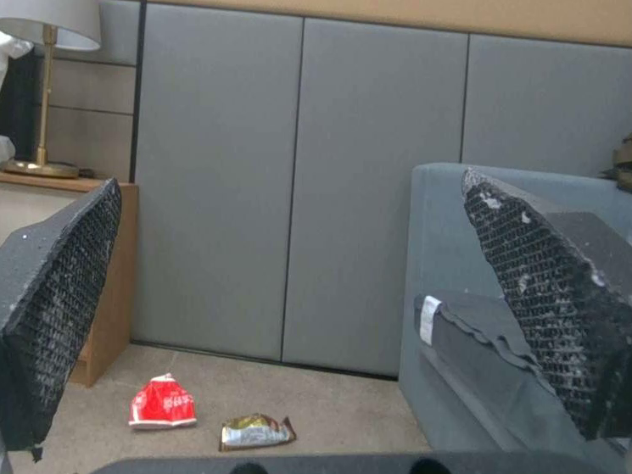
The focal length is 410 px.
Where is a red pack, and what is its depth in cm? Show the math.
Location: (161, 405)
Edges: (131, 405), (191, 397)
Size in pixels = √((191 - 131)² + (405 - 397)²) = 61 px
Actual size ≈ 14.8 cm
Depth = focal length · actual size / size in pixels = 410 · 14.8 / 61 = 99.5 cm
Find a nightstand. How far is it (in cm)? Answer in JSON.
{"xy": [8, 202], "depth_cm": 111.6}
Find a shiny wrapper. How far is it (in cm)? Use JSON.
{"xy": [252, 431], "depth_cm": 100.9}
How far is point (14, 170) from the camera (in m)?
1.18
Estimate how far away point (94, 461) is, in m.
0.87
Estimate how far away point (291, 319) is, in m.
1.39
